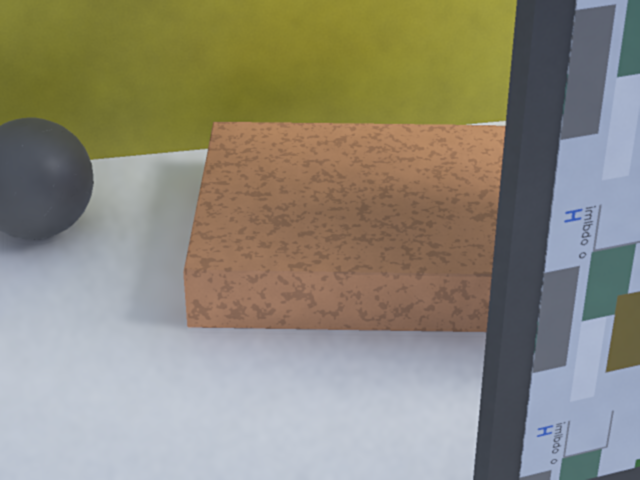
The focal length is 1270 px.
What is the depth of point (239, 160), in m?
0.604
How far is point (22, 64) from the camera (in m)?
0.629
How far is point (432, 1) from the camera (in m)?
0.651
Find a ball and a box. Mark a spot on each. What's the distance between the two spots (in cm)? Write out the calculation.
Ball: at (41, 178), depth ≈ 56.8 cm
Box: at (345, 227), depth ≈ 55.7 cm
Gap across the image ≈ 13.7 cm
Depth gap = 56.8 - 55.7 = 1.1 cm
Total distance = sqrt(gap across the image^2 + depth gap^2) = sqrt(13.7^2 + 1.1^2) = 13.7 cm
